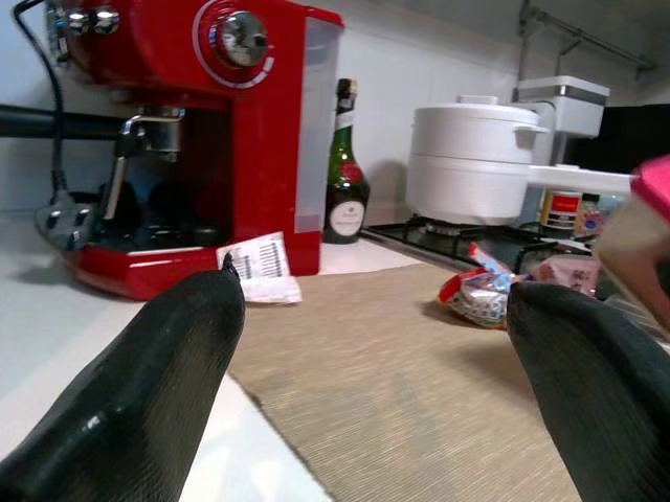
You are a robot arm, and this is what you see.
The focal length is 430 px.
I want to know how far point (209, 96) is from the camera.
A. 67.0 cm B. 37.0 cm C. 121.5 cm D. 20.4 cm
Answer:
B
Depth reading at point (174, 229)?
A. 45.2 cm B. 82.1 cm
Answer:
A
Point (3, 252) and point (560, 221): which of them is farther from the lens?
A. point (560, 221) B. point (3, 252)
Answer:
A
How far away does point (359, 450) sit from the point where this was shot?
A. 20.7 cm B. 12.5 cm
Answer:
A
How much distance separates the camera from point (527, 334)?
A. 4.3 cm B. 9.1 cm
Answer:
B
